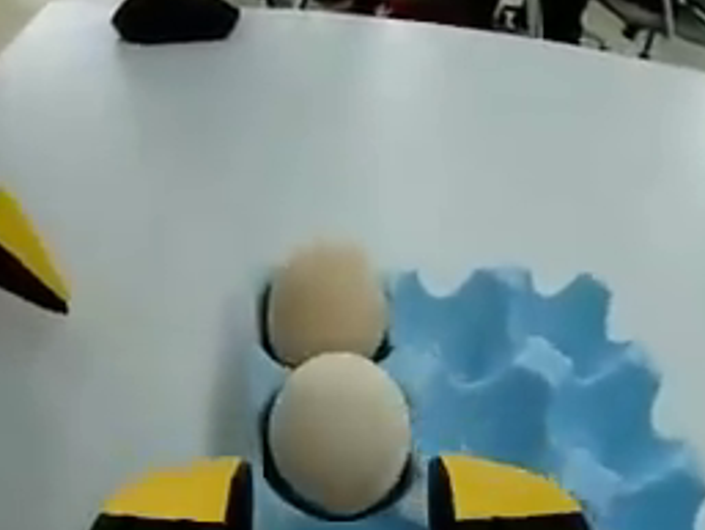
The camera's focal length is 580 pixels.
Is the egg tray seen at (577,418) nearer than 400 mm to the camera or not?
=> Yes
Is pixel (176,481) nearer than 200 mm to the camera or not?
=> Yes
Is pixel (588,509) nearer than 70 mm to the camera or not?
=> No
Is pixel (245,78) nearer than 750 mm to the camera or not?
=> Yes
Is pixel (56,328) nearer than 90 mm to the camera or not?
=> No
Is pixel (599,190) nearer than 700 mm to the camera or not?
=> Yes
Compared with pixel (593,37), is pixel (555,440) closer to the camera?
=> Yes
